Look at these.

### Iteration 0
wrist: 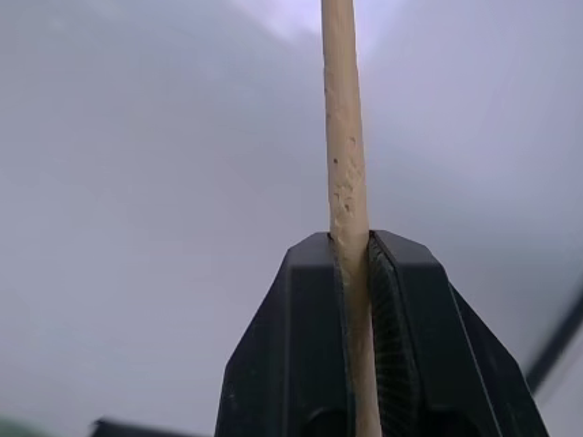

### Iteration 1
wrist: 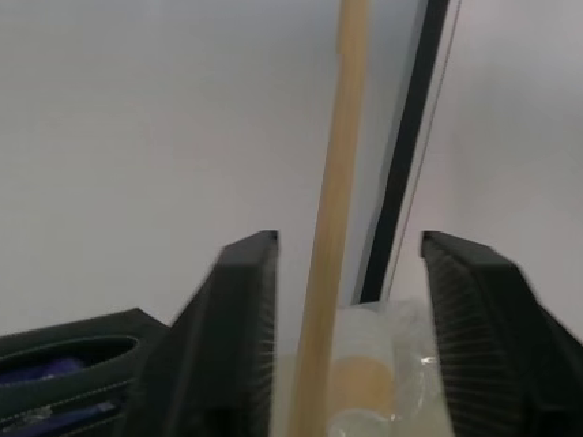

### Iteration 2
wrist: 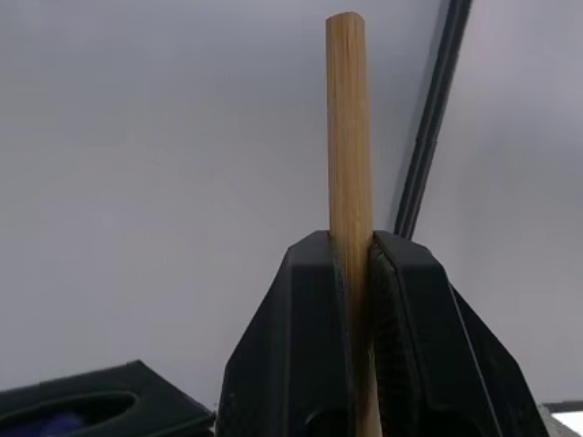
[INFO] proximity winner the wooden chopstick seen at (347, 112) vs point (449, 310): point (449, 310)
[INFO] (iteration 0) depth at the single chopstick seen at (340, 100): 10 cm
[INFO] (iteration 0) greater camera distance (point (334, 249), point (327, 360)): point (334, 249)
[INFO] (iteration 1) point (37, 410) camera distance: 33 cm
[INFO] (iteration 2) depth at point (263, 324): 7 cm
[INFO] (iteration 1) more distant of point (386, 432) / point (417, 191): point (417, 191)
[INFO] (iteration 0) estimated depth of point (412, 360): 7 cm
